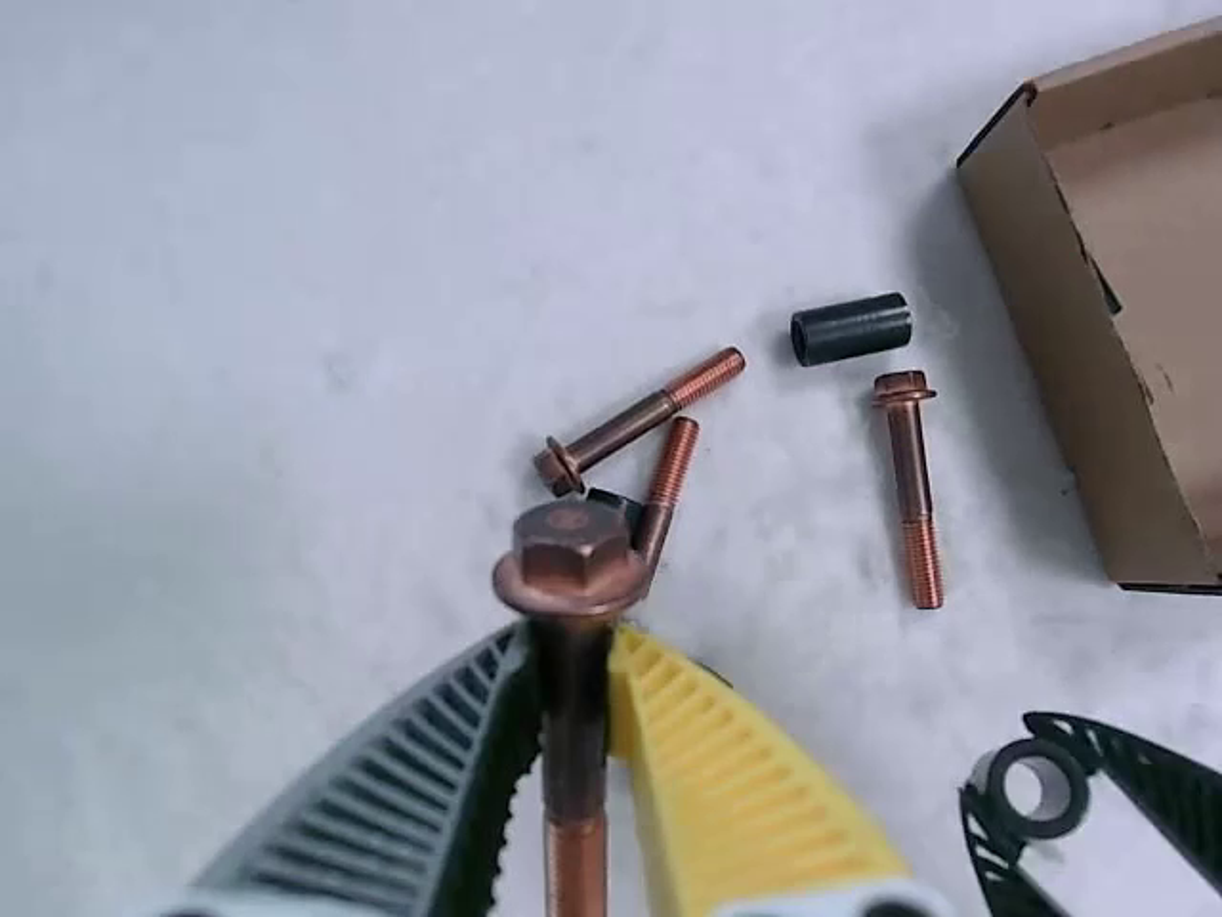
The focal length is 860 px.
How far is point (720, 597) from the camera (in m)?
0.28
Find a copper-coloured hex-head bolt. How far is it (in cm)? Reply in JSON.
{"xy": [569, 574], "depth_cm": 11.7}
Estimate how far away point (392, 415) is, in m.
0.28
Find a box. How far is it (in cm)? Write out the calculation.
Pixel: (1093, 176)
Edges: (1090, 62), (1090, 520)
Apparent size = 520 - 62 = 458 px
Physical size ≈ 13.3 cm
Distance from the camera = focal length × physical size / apparent size = 860 × 13.3 / 458 = 25.0 cm
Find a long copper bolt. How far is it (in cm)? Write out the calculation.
Pixel: (562, 463)
Edges: (544, 481), (708, 357)
Apparent size = √((708 - 544)² + (481 - 357)²) = 206 px
Physical size ≈ 6.5 cm
Distance from the camera = focal length × physical size / apparent size = 860 × 6.5 / 206 = 27.1 cm
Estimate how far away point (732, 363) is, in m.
0.27
